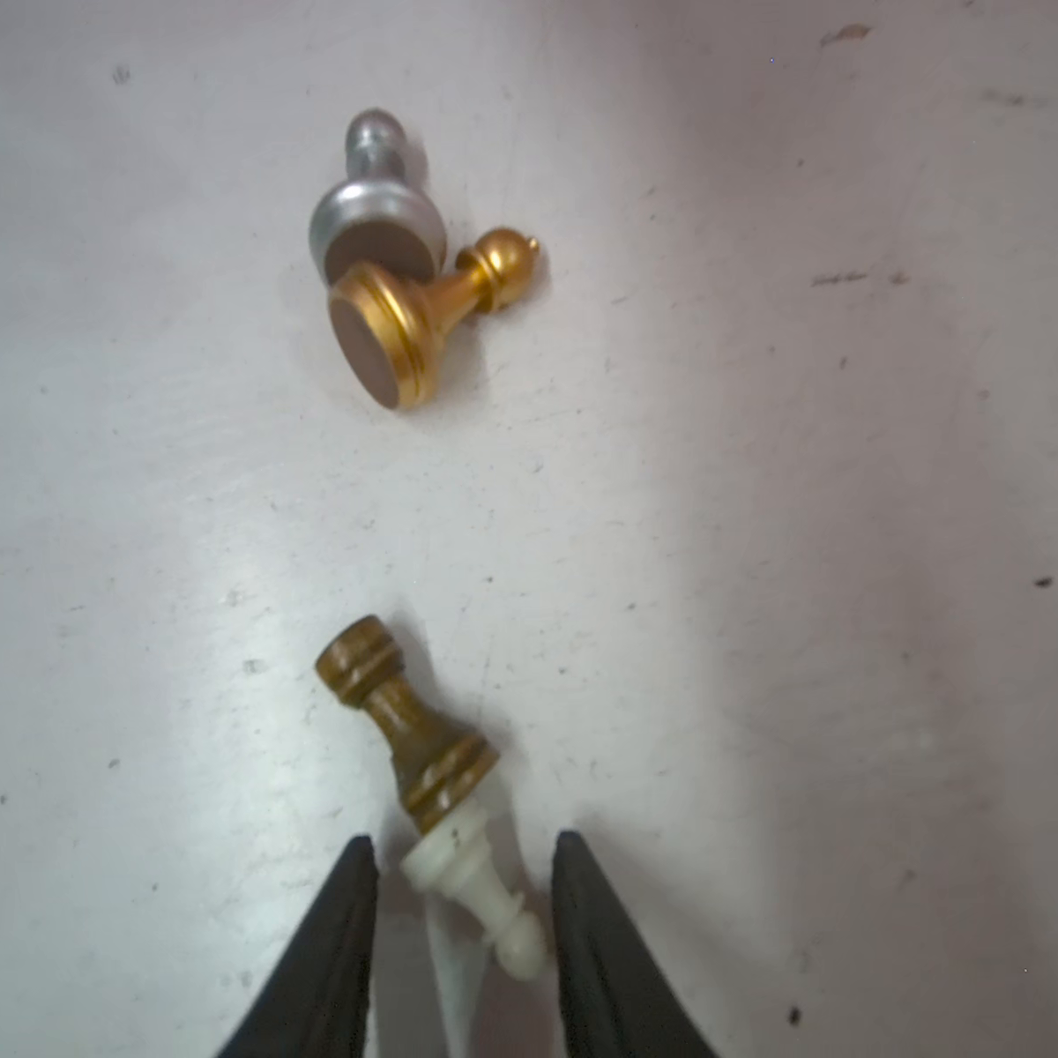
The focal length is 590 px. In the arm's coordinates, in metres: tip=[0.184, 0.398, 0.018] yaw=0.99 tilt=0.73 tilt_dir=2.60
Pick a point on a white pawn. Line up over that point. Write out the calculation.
White pawn: at (476, 885)
Going straight down, the gripper lands at: (472, 864)
Error right in the image ≈ 0.001 m
Error up in the image ≈ -0.001 m
Image right, in the arm's axes = (cos(yaw), sin(yaw)) = (cos(0.99), sin(0.99)) = (0.549, 0.836)
Image up, in the arm's axes = (-sin(yaw), cos(yaw)) = (-0.836, 0.549)
Move = error right × image right + error up × image up = 0.001 × (0.549, 0.836) + (-0.001) × (-0.836, 0.549) = (0.001, 0.000) m
Target = tip + move = (0.184, 0.398) + (0.001, 0.000) = (0.185, 0.398) m
Length of the move = √(0.001² + 0.000²) = 0.001 m
Lined up to begin with (within 0.02 m)? 0.001 < 0.02, so yes
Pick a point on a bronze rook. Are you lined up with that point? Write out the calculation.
Bronze rook: at (398, 723)
Going straight down, the gripper lands at: (472, 864)
Error right in the image ≈ -0.011 m
Error up in the image ≈ 0.021 m
Image right, in the arm's axes = (cos(yaw), sin(yaw)) = (cos(0.99), sin(0.99)) = (0.549, 0.836)
Image up, in the arm's axes = (-sin(yaw), cos(yaw)) = (-0.836, 0.549)
Move = error right × image right + error up × image up = -0.011 × (0.549, 0.836) + 0.021 × (-0.836, 0.549) = (-0.024, 0.002) m
Target = tip + move = (0.184, 0.398) + (-0.024, 0.002) = (0.160, 0.400) m
Length of the move = √((-0.024)² + 0.002²) = 0.024 m
Lined up (within 0.02 m)? 0.024 ≥ 0.02, so no
